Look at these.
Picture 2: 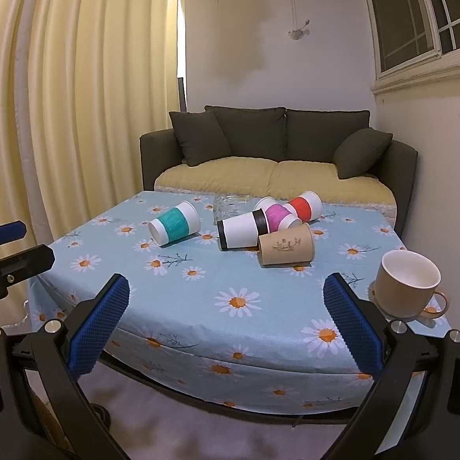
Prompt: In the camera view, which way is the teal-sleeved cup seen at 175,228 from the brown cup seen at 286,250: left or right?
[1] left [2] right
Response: 1

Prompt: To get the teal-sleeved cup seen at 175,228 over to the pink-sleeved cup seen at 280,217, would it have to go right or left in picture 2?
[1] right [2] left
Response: 1

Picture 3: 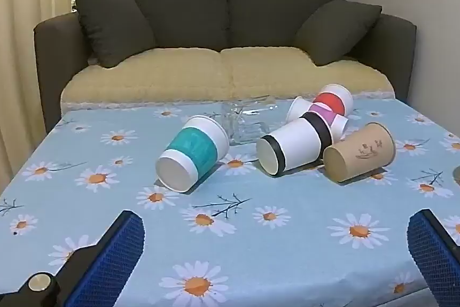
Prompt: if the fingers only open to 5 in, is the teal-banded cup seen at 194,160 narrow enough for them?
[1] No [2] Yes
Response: 2

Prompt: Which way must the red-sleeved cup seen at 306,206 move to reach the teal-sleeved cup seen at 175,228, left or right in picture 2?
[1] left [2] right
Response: 1

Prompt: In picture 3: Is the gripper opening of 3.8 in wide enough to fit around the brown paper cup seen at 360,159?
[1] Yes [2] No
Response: 1

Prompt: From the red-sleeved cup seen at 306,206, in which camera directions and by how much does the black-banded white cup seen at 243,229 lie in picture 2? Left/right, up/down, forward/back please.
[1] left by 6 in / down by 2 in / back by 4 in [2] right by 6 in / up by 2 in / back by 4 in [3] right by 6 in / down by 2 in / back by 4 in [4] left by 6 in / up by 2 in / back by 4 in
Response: 1

